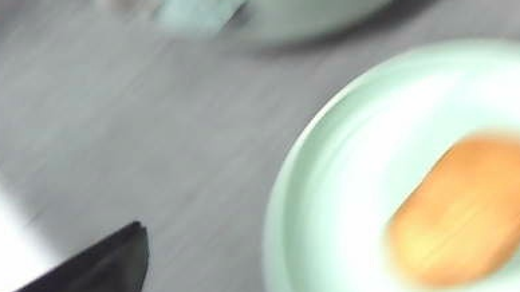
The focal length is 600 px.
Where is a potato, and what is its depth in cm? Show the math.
Location: (457, 227)
Opposite edges: (426, 176), (515, 248)
Apparent size = √((515 - 426)² + (248 - 176)²) = 114 px
Actual size ≈ 4.9 cm
Depth = focal length × actual size / apparent size = 600 × 4.9 / 114 = 25.8 cm
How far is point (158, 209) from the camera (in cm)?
36.5
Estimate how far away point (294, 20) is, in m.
0.34
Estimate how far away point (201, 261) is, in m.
0.34
